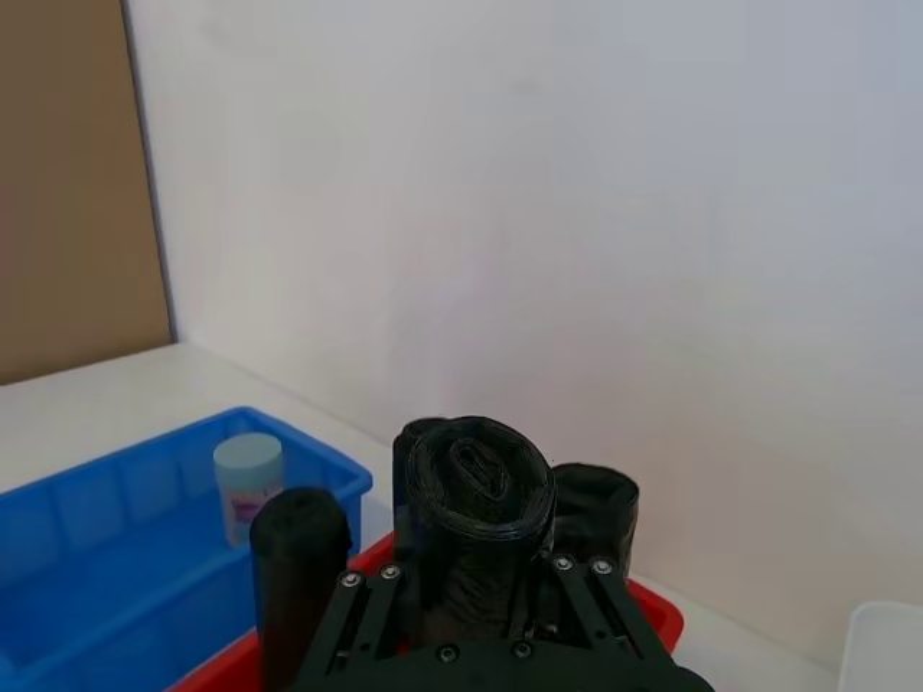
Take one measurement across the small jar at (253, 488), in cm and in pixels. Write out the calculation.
Actual span ≈ 4.3 cm
Opposite edges: (222, 492), (282, 485)
Span in pixels = sqrt((282 - 222)^2 + (492 - 485)^2) = 60 px
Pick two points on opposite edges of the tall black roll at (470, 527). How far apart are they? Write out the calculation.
Actual span ≈ 3.4 cm
Opposite edges: (413, 532), (551, 522)
Span in pixels = sqrt((551 - 413)^2 + (532 - 522)^2) = 138 px
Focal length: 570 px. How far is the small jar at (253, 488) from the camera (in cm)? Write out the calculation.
Depth = focal length * actual span / span in pixels = 570 * 4.3 / 60 = 40.9 cm
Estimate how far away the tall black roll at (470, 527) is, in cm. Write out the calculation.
Depth = focal length * actual span / span in pixels = 570 * 3.4 / 138 = 14.0 cm
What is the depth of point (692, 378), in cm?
37.6
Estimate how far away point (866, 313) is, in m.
0.305
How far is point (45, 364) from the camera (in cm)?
72.0
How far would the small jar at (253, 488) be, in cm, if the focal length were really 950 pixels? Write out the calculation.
Depth = focal length * actual span / span in pixels = 950 * 4.3 / 60 = 68.1 cm
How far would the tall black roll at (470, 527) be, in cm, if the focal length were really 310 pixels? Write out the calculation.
Depth = focal length * actual span / span in pixels = 310 * 3.4 / 138 = 7.6 cm
